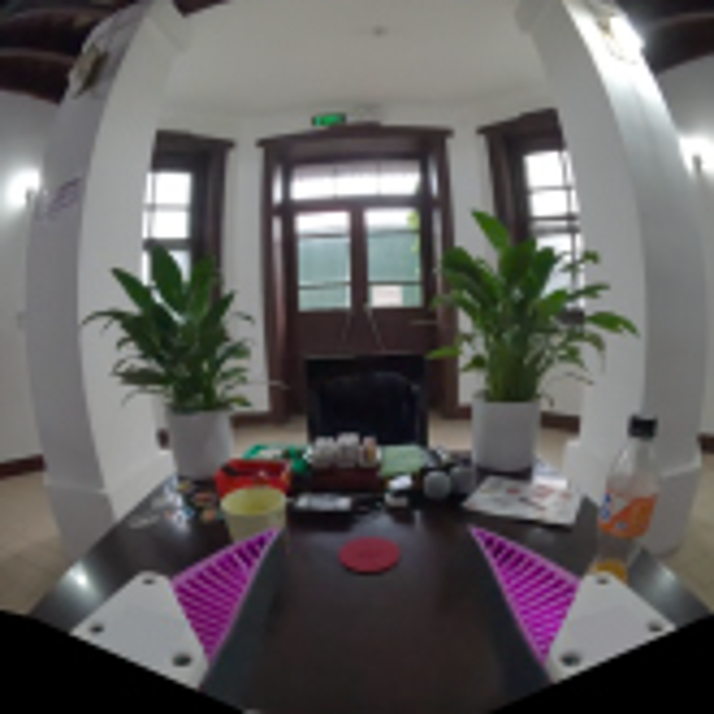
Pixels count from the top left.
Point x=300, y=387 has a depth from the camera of 13 feet.
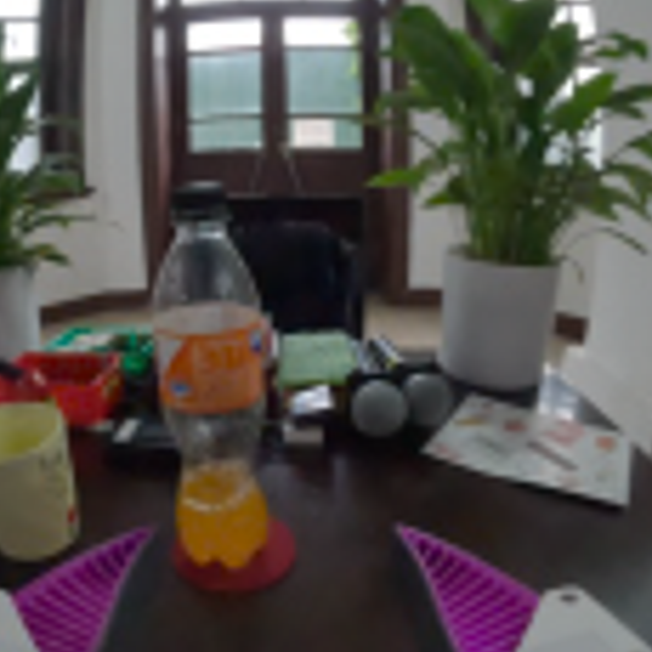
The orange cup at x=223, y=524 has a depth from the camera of 1 foot.
